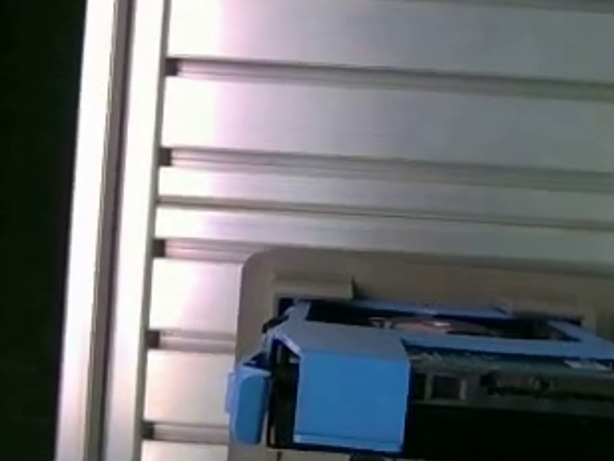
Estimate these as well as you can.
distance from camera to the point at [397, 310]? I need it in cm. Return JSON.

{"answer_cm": 31.3}

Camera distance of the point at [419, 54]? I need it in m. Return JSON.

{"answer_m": 0.342}

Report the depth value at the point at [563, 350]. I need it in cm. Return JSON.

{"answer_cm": 22.3}

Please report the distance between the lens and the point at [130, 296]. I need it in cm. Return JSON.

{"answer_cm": 35.1}

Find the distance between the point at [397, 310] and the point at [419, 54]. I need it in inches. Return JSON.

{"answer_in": 4.5}

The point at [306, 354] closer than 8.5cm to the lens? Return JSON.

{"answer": false}

